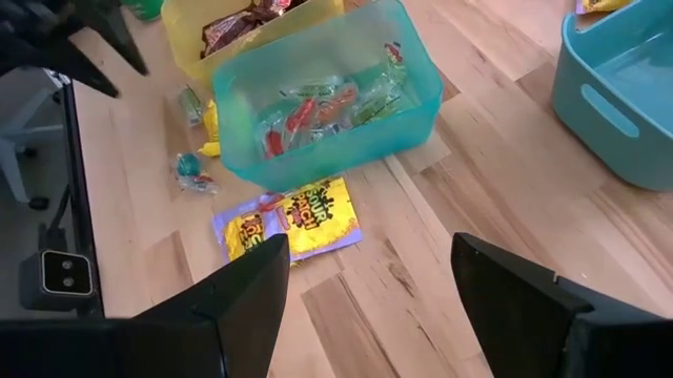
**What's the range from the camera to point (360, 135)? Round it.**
27 cm

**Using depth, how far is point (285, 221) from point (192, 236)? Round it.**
10 cm

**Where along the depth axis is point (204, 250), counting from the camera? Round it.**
33 cm

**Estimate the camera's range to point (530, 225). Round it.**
27 cm

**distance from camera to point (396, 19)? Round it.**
32 cm

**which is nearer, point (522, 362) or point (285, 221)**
Point (522, 362)

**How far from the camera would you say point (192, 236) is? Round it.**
34 cm

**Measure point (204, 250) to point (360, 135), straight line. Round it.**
19 cm

